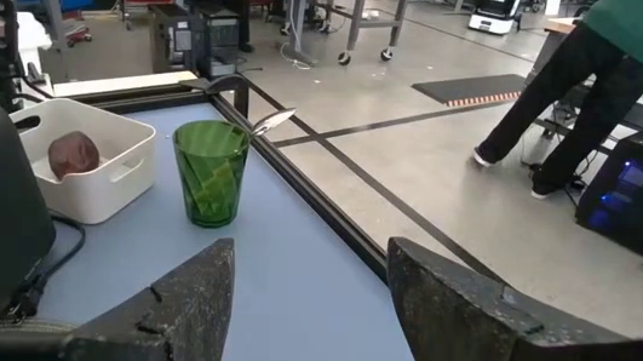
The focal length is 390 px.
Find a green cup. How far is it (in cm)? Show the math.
Position in the image: (210, 141)
Edge pixels: (211, 120), (211, 227)
Size in the image = 227 - 120 = 107 px
Actual size ≈ 13.1 cm
Depth = focal length · actual size / size in the image = 390 · 13.1 / 107 = 47.7 cm
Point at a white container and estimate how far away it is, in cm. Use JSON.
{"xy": [91, 194], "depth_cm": 43.8}
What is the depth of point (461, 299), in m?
0.069
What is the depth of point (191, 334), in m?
0.067
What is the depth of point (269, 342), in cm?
35.9
